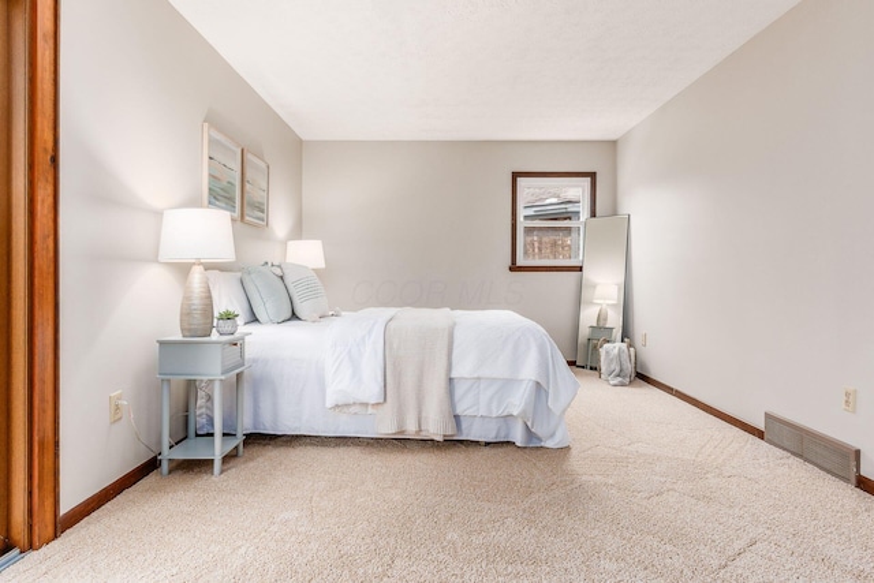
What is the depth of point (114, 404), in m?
1.96
